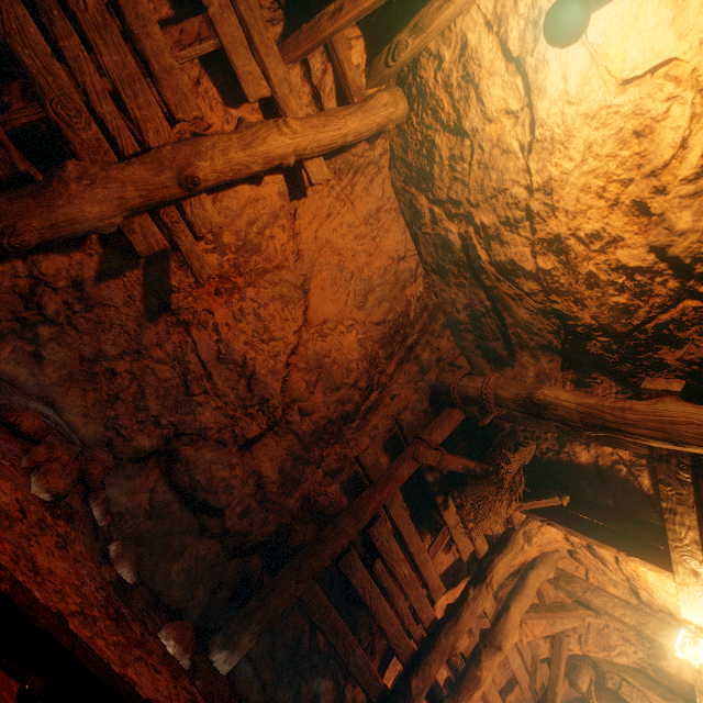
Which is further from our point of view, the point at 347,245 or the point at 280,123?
the point at 347,245

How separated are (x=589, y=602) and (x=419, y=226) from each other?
21.1 ft

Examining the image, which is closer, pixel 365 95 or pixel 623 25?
pixel 623 25

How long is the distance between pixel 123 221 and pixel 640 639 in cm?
933

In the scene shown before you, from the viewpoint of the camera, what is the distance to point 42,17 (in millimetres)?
2393

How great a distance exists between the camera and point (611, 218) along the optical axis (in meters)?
2.96

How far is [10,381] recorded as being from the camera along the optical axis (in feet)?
9.02

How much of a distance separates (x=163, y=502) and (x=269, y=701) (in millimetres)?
2760

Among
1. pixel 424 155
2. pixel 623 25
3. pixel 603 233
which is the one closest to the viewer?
pixel 623 25

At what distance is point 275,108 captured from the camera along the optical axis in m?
3.53

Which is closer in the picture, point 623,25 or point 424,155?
point 623,25

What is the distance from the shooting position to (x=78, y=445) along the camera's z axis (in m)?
2.88

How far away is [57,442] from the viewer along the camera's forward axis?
8.55 feet

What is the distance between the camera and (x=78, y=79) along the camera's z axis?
2512 millimetres

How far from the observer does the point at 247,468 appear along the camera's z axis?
3.75 meters

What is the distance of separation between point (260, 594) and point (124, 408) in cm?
220

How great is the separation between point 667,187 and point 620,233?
419mm

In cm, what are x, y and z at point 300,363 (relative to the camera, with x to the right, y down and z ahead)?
(-57, 13, 389)

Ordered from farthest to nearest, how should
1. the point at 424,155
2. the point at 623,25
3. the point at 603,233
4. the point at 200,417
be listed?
the point at 424,155
the point at 200,417
the point at 603,233
the point at 623,25

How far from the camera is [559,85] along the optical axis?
2822mm

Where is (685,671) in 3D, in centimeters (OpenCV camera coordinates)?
(517, 495, 543)

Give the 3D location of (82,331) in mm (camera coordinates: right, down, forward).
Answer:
(-2273, -172, 2975)

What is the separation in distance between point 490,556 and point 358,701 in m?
2.59
